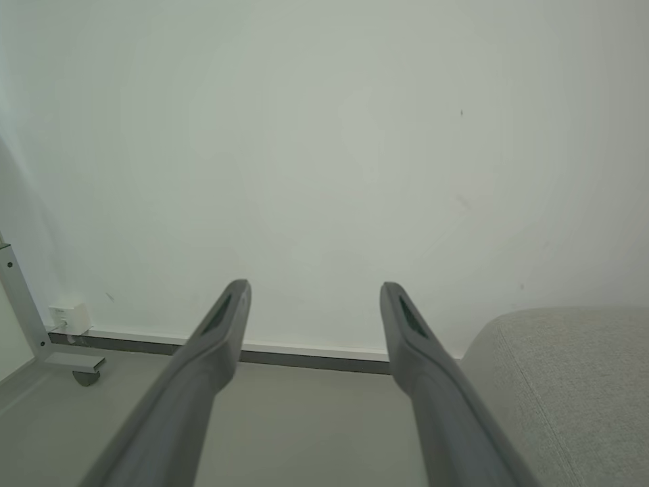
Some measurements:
**Question:** Which one is farther, camera-wise: the surface at [595, 190] or the surface at [56, 80]?
**Answer:** the surface at [56, 80]

**Question:** How much distance separates the camera from the surface at [307, 149] (cm)?
**Answer:** roughly 67 centimetres

**Question:** Is the camera more than 30 centimetres away from the surface at [275, 107]?
**Answer:** yep

**Question:** For this image, determine the depth of the surface at [107, 20]. Report lengths in cm.
**Answer:** roughly 65 centimetres

